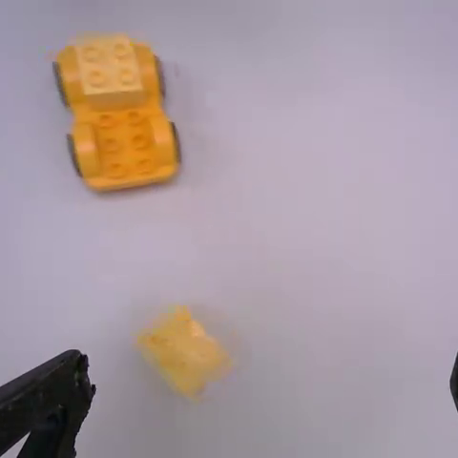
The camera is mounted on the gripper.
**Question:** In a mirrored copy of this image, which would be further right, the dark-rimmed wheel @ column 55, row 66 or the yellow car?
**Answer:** The dark-rimmed wheel.

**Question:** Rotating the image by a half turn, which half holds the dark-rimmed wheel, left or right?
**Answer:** Right.

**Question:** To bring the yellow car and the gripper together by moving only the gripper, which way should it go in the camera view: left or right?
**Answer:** Left.

